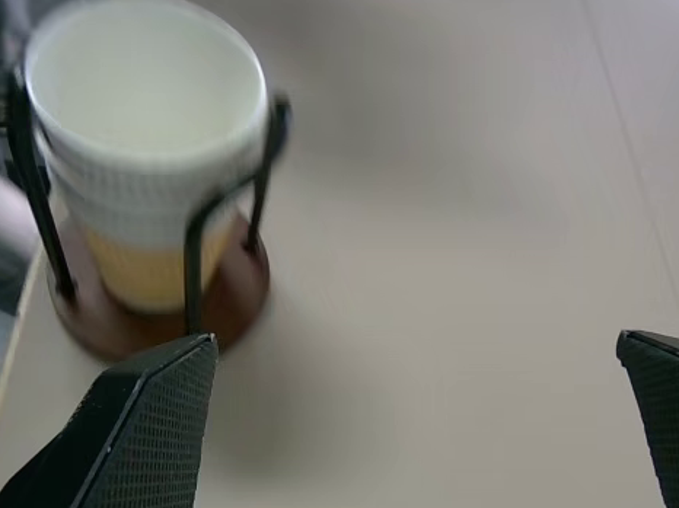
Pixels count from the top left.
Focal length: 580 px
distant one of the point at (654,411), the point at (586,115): The point at (586,115)
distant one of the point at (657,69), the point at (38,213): The point at (657,69)
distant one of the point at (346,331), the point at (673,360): The point at (346,331)
